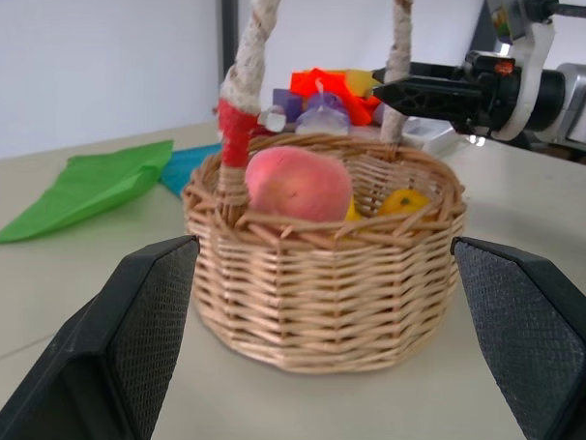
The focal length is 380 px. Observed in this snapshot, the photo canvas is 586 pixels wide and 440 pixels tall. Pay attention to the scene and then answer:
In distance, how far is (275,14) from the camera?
18.0 cm

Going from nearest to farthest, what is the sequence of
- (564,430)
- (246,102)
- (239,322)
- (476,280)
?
(564,430)
(476,280)
(246,102)
(239,322)

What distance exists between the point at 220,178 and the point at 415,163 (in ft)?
0.588

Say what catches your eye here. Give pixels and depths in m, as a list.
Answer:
- peach [298,183]: 0.217 m
- basket [321,297]: 0.208 m

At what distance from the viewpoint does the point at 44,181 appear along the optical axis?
0.465m

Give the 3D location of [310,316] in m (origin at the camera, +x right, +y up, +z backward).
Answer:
(0.010, -0.055, -0.216)

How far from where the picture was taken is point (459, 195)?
235 mm

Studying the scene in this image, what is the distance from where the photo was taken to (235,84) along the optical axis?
18.1cm

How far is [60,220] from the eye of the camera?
0.356m

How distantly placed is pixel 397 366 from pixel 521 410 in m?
0.187

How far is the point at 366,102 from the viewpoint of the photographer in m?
0.733

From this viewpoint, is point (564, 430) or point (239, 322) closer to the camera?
point (564, 430)

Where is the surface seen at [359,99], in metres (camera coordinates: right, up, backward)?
(0.128, 0.234, -0.737)

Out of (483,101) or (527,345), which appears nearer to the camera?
(527,345)

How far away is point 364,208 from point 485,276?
11.00 inches

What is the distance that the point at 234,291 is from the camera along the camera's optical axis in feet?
0.729

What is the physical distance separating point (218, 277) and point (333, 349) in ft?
0.263

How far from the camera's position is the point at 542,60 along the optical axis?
0.280 meters
